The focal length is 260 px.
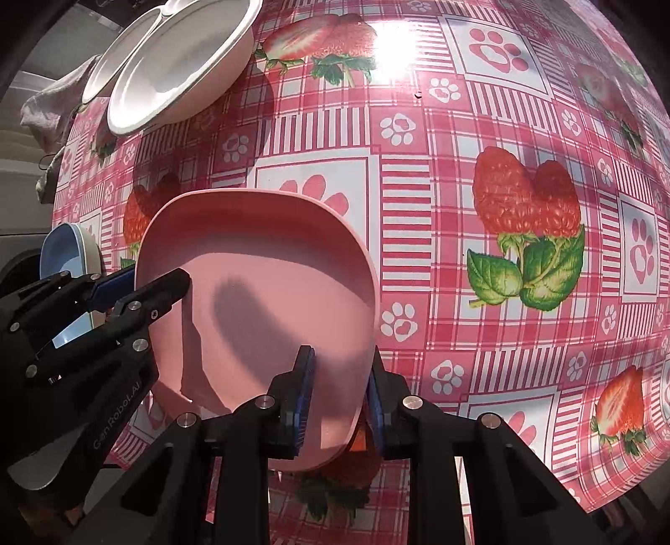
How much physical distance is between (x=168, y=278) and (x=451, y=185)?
0.570 feet

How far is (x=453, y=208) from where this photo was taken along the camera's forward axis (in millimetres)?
128

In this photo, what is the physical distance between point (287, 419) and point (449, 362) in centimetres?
10.3

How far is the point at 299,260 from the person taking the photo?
0.143 m

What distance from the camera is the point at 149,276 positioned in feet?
0.448

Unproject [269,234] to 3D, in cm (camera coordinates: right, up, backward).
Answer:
(-3.9, 2.8, -14.4)

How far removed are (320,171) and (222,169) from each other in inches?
2.81

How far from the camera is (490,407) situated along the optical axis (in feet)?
0.432

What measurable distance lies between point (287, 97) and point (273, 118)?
0.018 metres

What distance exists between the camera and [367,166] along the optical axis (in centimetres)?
13.5

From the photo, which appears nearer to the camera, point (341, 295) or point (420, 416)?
point (420, 416)

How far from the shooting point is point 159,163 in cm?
16.4

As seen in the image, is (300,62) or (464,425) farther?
(300,62)

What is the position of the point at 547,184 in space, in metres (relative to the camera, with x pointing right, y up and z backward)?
(0.134, 0.062, -0.112)

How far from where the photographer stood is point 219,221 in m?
0.140

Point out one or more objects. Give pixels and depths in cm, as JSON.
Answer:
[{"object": "tablecloth", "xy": [502, 146], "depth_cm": 11.7}]

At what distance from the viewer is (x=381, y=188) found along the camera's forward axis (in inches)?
5.30
